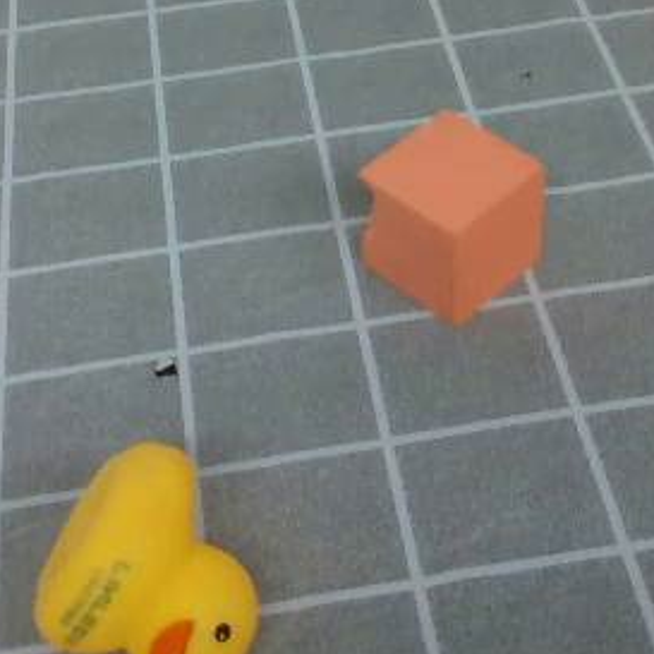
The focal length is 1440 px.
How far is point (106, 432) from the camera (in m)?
0.38
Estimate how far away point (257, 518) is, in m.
0.35
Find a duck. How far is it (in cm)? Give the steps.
Location: (144, 597)
Edges: (63, 531), (255, 592)
Apparent size = √((255 − 63)² + (592 − 531)²) = 201 px
True size ≈ 4.4 cm
Distance from the camera = focal length × true size ÷ apparent size = 1440 × 4.4 ÷ 201 = 31.5 cm
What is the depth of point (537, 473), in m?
0.36
